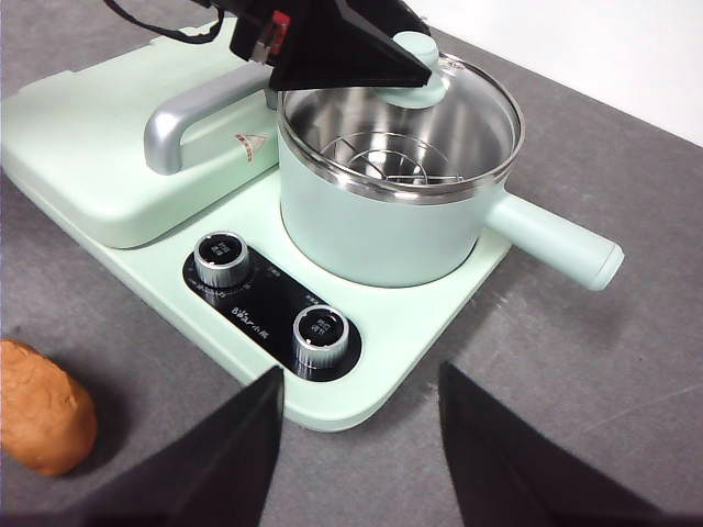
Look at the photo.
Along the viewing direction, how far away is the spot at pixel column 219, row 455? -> It's 3.2 inches away.
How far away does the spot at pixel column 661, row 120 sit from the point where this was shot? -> Looks like 24.1 inches.
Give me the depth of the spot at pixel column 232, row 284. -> The spot at pixel column 232, row 284 sits about 12.5 inches away.
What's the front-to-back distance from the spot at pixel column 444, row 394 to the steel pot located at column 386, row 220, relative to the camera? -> 6.9 inches.
